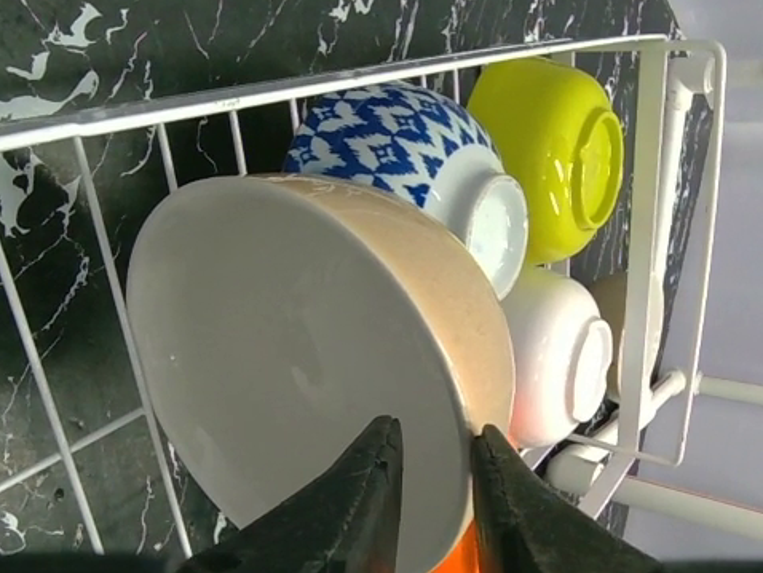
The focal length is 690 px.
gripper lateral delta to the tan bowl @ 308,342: 3.2 centimetres left
